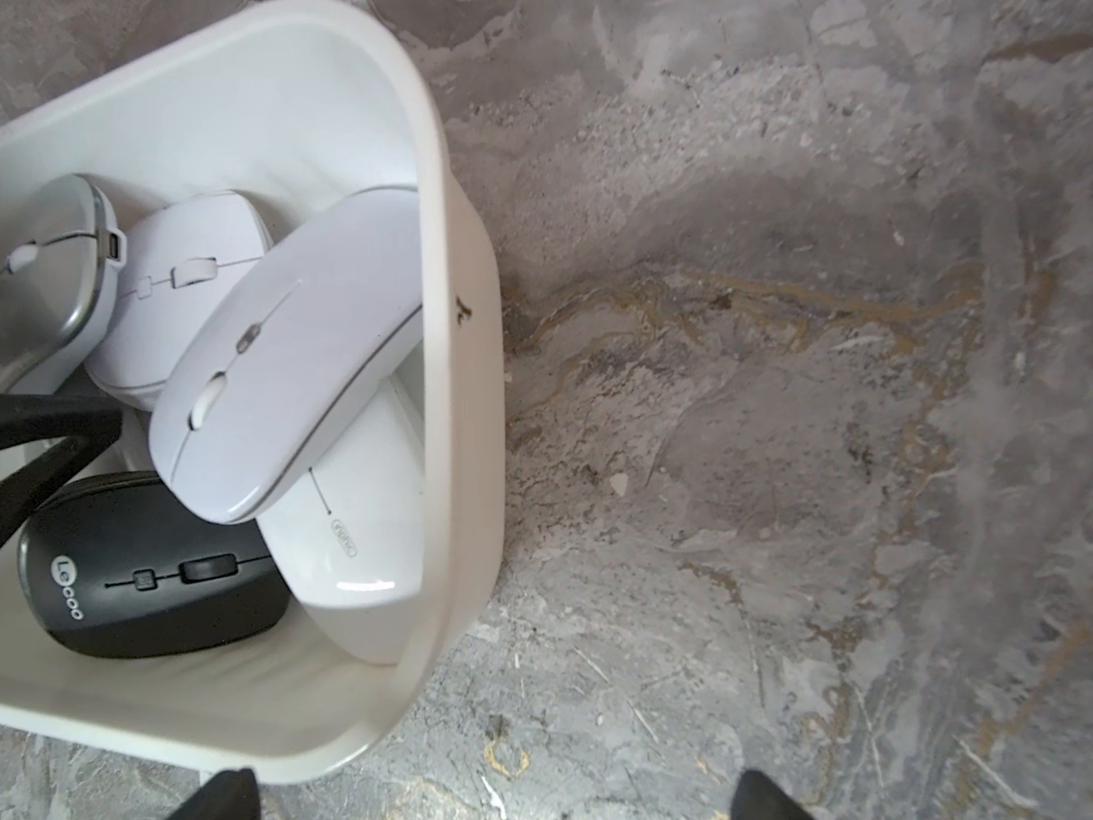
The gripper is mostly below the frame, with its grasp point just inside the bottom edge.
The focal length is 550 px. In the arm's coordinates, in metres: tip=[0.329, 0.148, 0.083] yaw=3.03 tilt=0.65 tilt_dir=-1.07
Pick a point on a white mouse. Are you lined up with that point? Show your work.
White mouse: pixel (194, 248)
Where the gripper would land if lowered straight down: (596, 683)
Offset right in the image ≈ -0.125 m
Offset up in the image ≈ 0.128 m
Image right, in the arm's axes = (cos(yaw), sin(yaw)) = (cos(3.03), sin(3.03)) = (-0.994, 0.111)
Image up, in the arm's axes = (-sin(yaw), cos(yaw)) = (-0.111, -0.994)
Move = offset right × image right + offset up × image up = -0.125 × (-0.994, 0.111) + 0.128 × (-0.111, -0.994) = (0.110, -0.141) m
Target = tip + move = (0.329, 0.148) + (0.110, -0.141) = (0.439, 0.007) m
Distance to move = √(0.110² + (-0.141)²) = 0.179 m
Lined up (within 0.02 m)? 0.179 ≥ 0.02, so no
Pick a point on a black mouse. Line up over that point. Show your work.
Black mouse: pixel (139, 579)
Where the gripper would land if lowered straight down: (596, 683)
Offset right in the image ≈ -0.138 m
Offset up in the image ≈ 0.026 m
Image right, in the arm's axes = (cos(yaw), sin(yaw)) = (cos(3.03), sin(3.03)) = (-0.994, 0.111)
Image up, in the arm's axes = (-sin(yaw), cos(yaw)) = (-0.111, -0.994)
Move = offset right × image right + offset up × image up = -0.138 × (-0.994, 0.111) + 0.026 × (-0.111, -0.994) = (0.134, -0.041) m
Target = tip + move = (0.329, 0.148) + (0.134, -0.041) = (0.463, 0.107) m
Distance to move = √(0.134² + (-0.041)²) = 0.140 m
Already lined up (within 0.02 m)? 0.140 ≥ 0.02, so no
